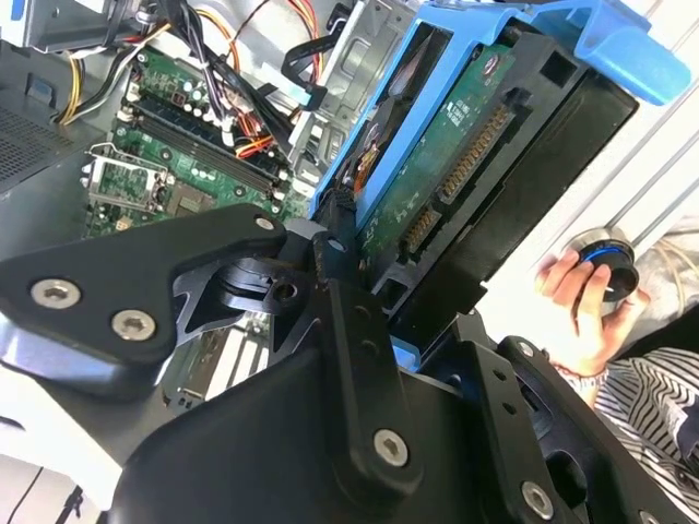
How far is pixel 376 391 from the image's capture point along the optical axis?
0.232ft

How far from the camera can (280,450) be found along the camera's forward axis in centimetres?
6.2

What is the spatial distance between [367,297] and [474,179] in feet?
0.123

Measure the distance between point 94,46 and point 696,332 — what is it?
849 millimetres

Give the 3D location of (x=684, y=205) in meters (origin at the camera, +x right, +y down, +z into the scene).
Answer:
(0.346, -0.056, 0.440)

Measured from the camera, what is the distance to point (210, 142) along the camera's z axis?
14.73 inches

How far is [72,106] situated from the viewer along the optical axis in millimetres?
368

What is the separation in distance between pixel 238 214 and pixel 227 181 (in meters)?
0.334

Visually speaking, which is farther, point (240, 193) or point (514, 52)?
point (240, 193)

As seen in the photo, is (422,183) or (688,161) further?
(688,161)

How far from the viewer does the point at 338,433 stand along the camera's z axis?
0.064 metres

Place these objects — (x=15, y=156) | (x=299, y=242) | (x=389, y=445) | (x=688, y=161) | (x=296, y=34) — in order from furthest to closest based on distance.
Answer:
(x=688, y=161) → (x=296, y=34) → (x=15, y=156) → (x=299, y=242) → (x=389, y=445)

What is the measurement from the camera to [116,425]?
61 mm

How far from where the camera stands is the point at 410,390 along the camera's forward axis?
8.6 cm

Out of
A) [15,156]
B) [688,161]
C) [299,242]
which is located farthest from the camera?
[688,161]

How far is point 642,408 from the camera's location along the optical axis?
2.206 ft

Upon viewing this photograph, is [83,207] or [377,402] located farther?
[83,207]

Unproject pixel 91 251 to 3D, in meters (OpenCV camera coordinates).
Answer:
(-0.044, -0.001, 0.073)

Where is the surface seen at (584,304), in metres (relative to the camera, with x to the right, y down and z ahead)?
(0.230, 0.043, 0.418)

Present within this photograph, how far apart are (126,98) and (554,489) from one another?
407mm

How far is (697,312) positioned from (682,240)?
14.1 cm

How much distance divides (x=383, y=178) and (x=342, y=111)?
12.8 cm

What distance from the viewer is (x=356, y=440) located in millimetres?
61
